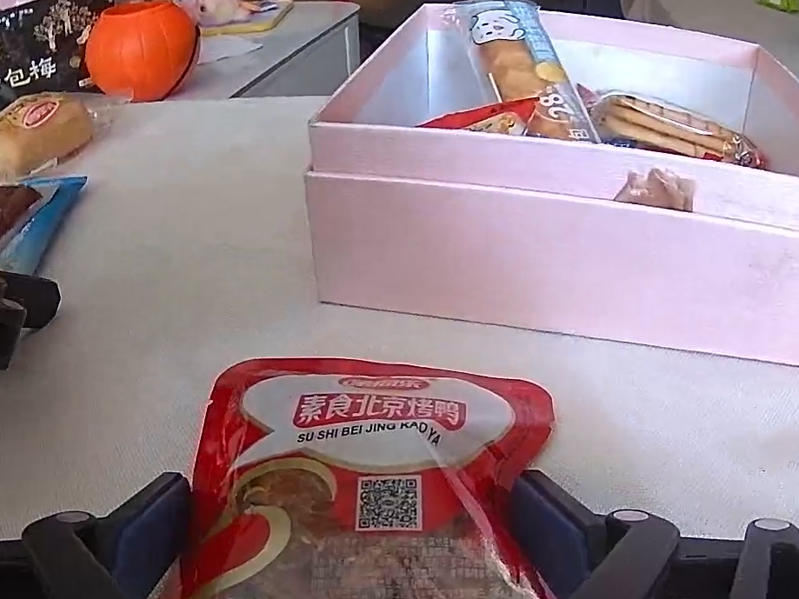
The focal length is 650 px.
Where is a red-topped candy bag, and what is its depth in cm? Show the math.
Pixel: (347, 531)
Edge pixels: (193, 513), (505, 526)
Apparent span = √((505 − 193)² + (526 − 513)²) = 312 px
Physical span ≈ 6.1 cm
Depth = focal length × physical span ÷ apparent span = 650 × 6.1 ÷ 312 = 12.7 cm
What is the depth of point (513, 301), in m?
0.204
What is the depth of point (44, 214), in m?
0.276
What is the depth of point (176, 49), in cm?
74.0
